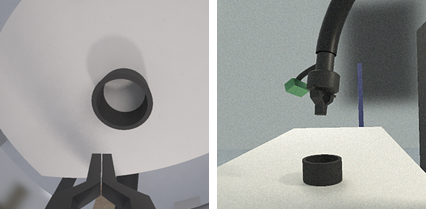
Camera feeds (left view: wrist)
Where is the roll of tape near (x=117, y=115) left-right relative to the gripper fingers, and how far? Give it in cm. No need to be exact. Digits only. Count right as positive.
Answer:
3
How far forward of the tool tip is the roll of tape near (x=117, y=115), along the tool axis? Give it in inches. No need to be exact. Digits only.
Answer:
5
